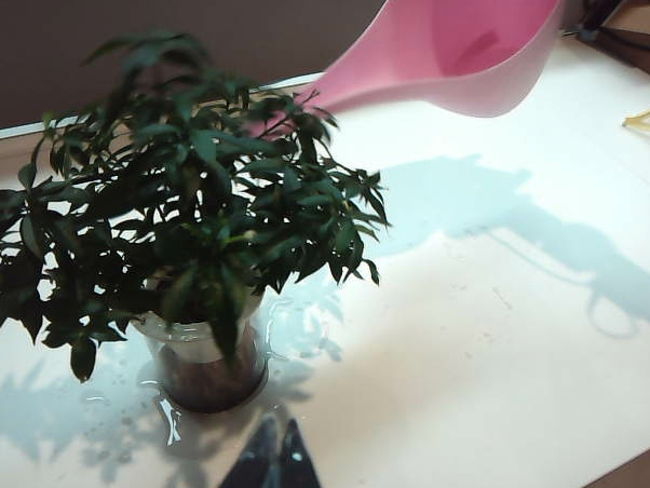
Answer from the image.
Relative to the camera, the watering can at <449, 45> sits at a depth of 43.0 centimetres.
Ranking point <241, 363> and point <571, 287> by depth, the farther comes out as point <571, 287>.
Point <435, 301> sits 55.5 centimetres from the camera.
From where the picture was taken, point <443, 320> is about 53.9 centimetres away.
